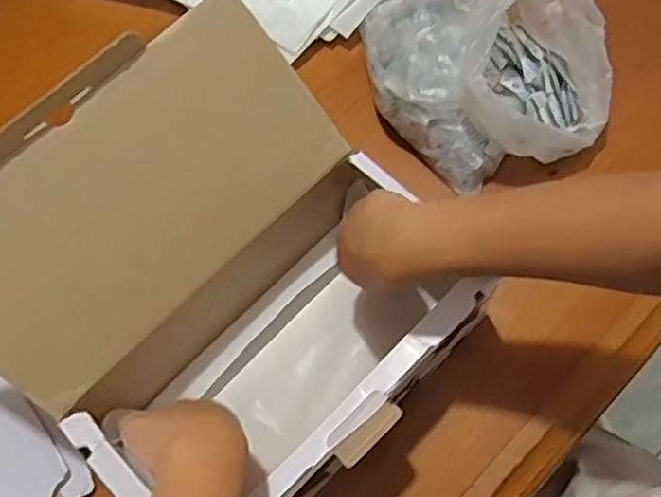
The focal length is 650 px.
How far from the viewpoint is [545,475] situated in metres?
0.497

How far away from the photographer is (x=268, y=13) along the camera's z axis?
648 millimetres

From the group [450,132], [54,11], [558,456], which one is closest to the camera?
[558,456]

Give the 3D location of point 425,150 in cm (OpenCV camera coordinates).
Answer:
(8.7, -8.8, 58.0)

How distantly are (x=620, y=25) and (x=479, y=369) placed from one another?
38.3cm

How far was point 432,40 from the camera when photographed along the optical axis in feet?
1.815

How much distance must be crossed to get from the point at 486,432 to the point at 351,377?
115mm

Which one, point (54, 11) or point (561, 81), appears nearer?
point (561, 81)

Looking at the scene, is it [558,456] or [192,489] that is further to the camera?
[558,456]

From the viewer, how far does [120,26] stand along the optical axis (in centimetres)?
68.5

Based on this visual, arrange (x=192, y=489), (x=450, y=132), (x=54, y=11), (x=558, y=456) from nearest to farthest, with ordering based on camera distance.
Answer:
(x=192, y=489)
(x=558, y=456)
(x=450, y=132)
(x=54, y=11)

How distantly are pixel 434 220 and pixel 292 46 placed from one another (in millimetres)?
333

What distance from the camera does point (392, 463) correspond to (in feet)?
1.667

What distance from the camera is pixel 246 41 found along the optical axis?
0.459m

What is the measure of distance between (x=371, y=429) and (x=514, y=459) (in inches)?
5.66

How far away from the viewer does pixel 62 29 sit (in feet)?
2.269

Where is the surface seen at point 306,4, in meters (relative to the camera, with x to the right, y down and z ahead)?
(-0.021, -0.238, 0.639)

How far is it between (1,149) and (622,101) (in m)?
0.518

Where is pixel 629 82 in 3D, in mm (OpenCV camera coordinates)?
(288, -158, 605)

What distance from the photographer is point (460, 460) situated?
50.6 cm

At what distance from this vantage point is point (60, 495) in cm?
50.8

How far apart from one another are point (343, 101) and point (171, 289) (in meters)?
0.277
